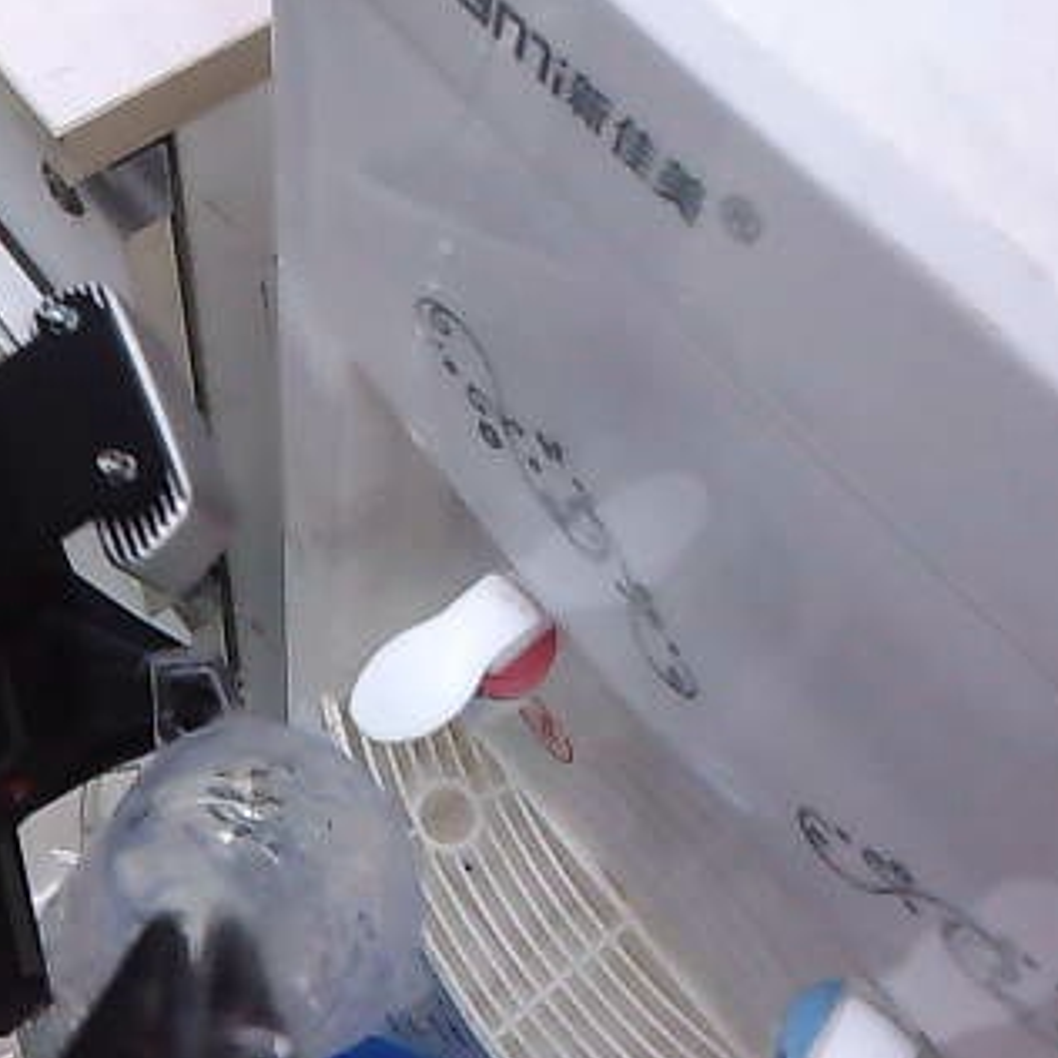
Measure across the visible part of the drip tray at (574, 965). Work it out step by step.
Actual size ≈ 6.1 cm
Opposite edges: (450, 989), (600, 871)
Size in the image = √((600 − 450)² + (989 − 871)²) = 191 px
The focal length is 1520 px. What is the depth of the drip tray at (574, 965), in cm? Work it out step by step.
Depth = focal length × actual size / size in the image = 1520 × 6.1 / 191 = 48.5 cm
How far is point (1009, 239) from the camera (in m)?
0.167
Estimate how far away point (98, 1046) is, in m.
0.082
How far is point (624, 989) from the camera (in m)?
0.479
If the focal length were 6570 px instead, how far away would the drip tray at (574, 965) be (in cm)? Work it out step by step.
Depth = focal length × actual size / size in the image = 6570 × 6.1 / 191 = 209.8 cm
